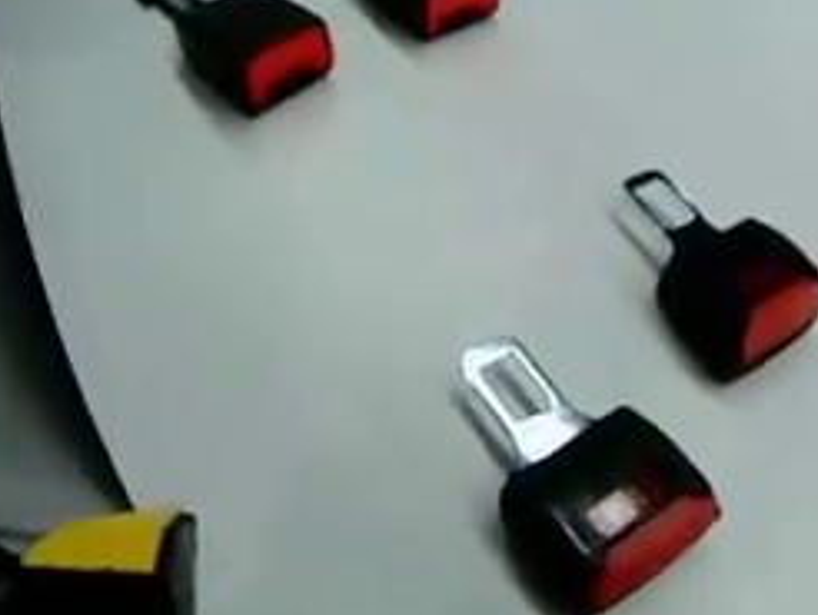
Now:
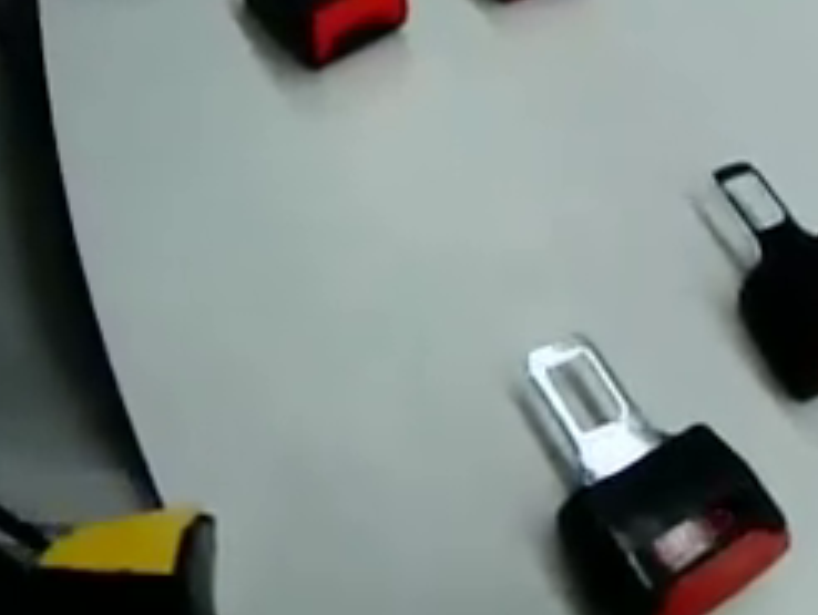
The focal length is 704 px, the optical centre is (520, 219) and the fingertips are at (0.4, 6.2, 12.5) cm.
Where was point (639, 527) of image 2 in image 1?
[574, 502]
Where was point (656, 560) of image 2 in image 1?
[592, 529]
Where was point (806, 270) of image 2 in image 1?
[716, 262]
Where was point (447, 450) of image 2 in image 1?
[392, 446]
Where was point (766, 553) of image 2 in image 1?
[696, 520]
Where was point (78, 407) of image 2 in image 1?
[47, 424]
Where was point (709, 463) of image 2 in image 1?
[634, 441]
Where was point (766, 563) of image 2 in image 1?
[698, 530]
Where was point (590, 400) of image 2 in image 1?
[521, 393]
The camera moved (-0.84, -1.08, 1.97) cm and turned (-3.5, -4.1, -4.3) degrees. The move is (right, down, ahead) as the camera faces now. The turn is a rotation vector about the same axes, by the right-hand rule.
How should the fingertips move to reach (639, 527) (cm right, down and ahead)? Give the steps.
In image 1: (574, 502)
Lens distortion: too large to triangulate
Depth by eye ≈ 16.0 cm
Right of the camera ≈ 2.9 cm
Down from the camera ≈ 7.6 cm
Offset = (right, down, depth) - fingertips = (2.9, 7.6, 16.0) - (0.4, 6.2, 12.5) = (2.5, 1.4, 3.5) cm
Would closing now pinch that exact spot? no
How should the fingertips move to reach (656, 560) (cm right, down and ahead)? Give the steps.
In image 1: (592, 529)
Lens distortion: too large to triangulate
Depth by eye ≈ 15.5 cm
Right of the camera ≈ 3.3 cm
Down from the camera ≈ 8.3 cm
Offset = (right, down, depth) - fingertips = (3.3, 8.3, 15.5) - (0.4, 6.2, 12.5) = (2.9, 2.1, 3.0) cm
Would closing now pinch that exact spot? no
